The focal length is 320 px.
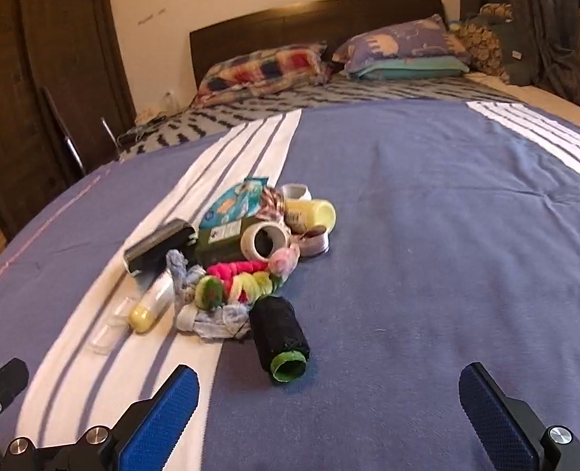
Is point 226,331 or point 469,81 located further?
point 469,81

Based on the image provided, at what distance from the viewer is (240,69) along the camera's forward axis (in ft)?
4.616

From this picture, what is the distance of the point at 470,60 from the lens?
48.89 inches

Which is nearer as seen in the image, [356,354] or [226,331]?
[356,354]

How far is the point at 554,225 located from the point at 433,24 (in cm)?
159.0

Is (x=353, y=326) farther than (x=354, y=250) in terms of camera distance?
No

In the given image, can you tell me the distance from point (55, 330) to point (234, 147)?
489 mm

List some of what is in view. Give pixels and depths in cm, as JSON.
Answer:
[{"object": "bed", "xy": [432, 248], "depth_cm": 23.2}, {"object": "green packet", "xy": [222, 237], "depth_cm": 27.6}, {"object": "black roll", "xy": [281, 337], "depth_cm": 16.0}, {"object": "yellow cup", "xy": [310, 212], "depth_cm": 26.9}, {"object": "white jar", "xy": [264, 242], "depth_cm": 25.5}, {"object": "blue wrapper", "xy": [232, 202], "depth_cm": 34.3}]

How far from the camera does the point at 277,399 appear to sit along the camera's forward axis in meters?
0.154

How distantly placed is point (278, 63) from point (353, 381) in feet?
4.897

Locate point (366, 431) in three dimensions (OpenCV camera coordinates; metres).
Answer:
(0.035, 0.092, 0.130)

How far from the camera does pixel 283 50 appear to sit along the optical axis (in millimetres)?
1388

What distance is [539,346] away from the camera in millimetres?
136

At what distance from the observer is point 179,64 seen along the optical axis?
5.793 ft

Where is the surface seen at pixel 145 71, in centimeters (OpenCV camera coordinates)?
(-98.2, -112.0, 181.4)

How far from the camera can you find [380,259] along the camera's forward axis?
9.23 inches

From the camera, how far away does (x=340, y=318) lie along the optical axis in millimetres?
193
